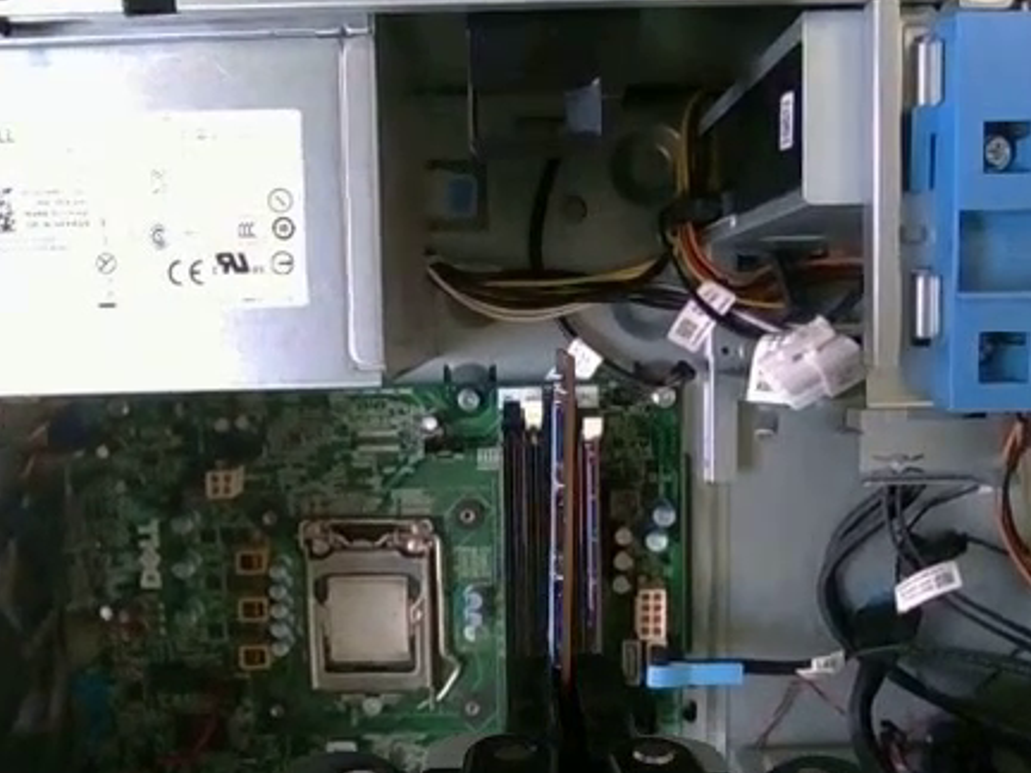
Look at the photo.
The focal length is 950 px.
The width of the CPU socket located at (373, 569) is 4.9cm.
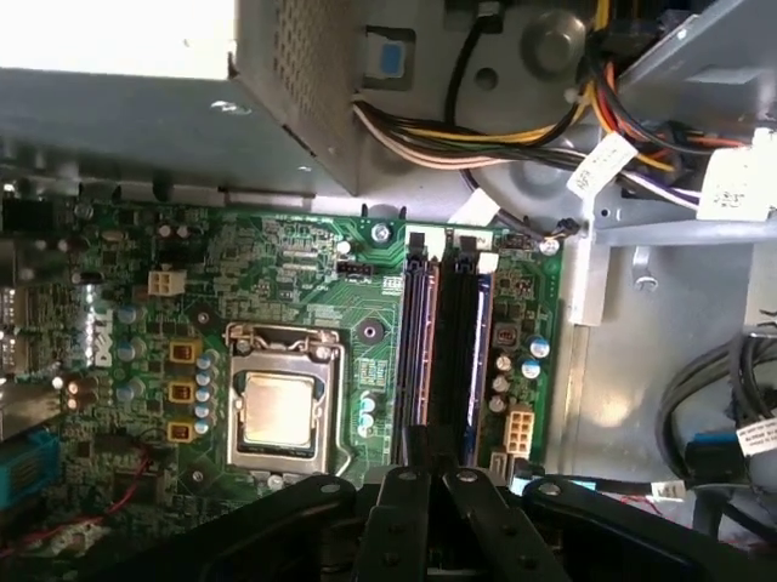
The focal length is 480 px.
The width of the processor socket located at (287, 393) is 5.1cm.
